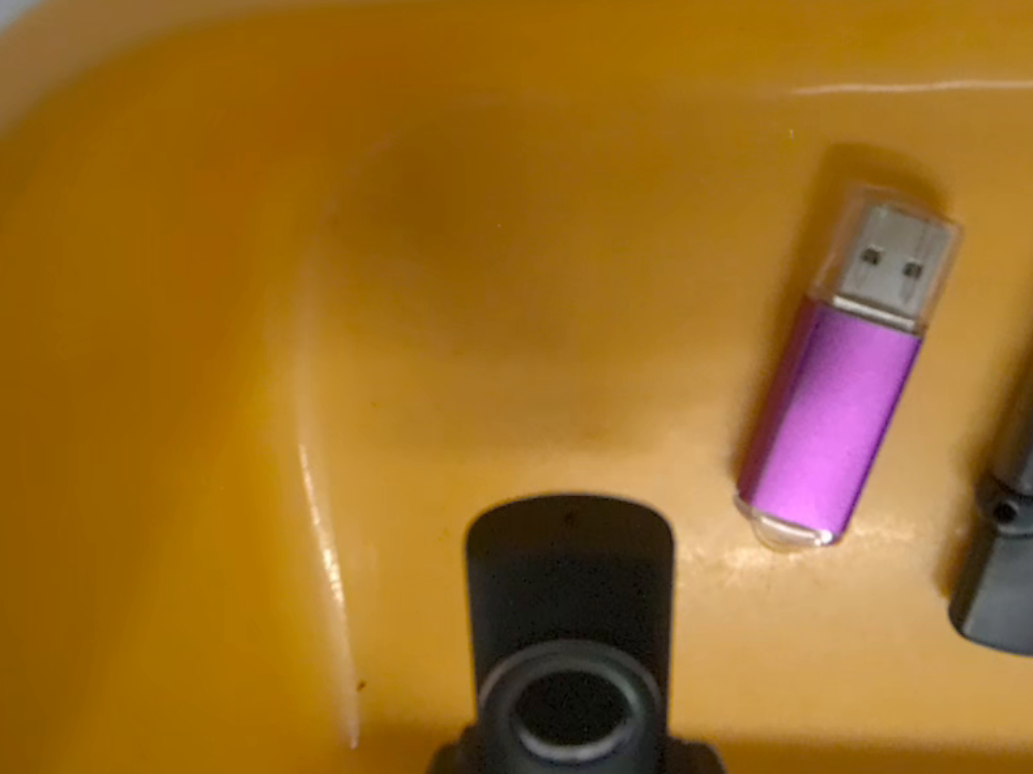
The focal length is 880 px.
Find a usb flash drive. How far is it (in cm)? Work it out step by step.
Position in the image: (859, 326)
Edge pixels: (786, 353), (898, 397)
Span in the image = sqrt((898 - 786)^2 + (397 - 353)^2) = 120 px
Actual span: about 1.7 cm
Depth = focal length * actual span / span in the image = 880 * 1.7 / 120 = 12.5 cm
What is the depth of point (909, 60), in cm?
11.6
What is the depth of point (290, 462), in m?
0.14
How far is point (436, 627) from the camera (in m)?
0.15
